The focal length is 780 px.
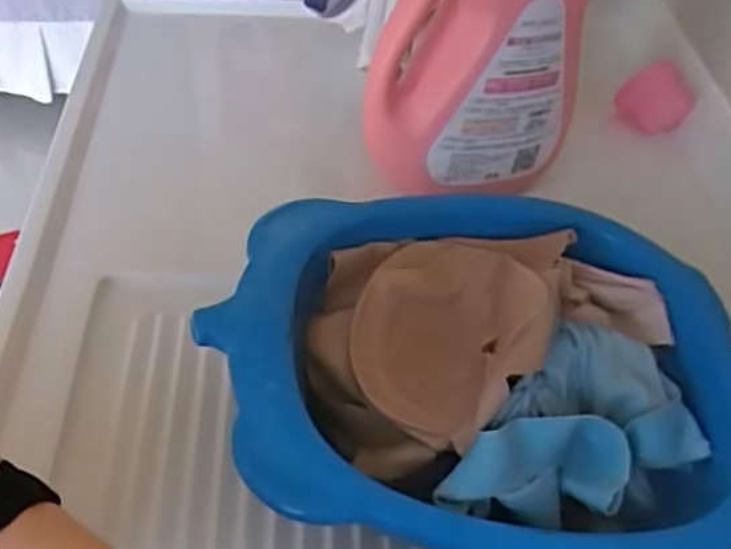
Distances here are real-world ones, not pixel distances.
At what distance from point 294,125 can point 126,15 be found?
0.220 m

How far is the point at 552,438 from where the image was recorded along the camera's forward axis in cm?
43.2

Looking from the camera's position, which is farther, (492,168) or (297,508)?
(492,168)

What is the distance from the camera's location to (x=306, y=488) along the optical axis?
0.385m

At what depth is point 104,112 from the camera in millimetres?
947

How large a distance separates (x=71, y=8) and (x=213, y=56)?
3.708ft

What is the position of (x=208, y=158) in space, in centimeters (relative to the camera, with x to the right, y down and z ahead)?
(-19.3, -14.0, 93.9)

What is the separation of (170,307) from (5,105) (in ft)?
5.527

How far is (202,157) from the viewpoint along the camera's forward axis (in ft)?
3.090

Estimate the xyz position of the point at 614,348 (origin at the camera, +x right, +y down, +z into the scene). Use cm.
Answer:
(14.7, 4.6, 49.1)

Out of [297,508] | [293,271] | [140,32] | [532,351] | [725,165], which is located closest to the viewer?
[297,508]

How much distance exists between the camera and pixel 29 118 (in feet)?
6.538

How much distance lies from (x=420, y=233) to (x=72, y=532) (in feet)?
1.101

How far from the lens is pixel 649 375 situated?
48.8cm

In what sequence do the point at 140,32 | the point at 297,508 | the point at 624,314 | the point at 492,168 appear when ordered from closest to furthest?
the point at 297,508 → the point at 624,314 → the point at 492,168 → the point at 140,32

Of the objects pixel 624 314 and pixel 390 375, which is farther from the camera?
pixel 624 314

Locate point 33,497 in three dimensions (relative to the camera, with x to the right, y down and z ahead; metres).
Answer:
(-0.132, 0.089, 0.294)

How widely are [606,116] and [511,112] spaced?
22.5 centimetres

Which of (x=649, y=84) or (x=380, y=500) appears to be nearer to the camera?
(x=380, y=500)

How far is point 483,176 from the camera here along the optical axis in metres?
0.665

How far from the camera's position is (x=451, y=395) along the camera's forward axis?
1.537 feet

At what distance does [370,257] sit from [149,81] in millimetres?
491

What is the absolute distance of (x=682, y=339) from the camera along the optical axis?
50.7 centimetres
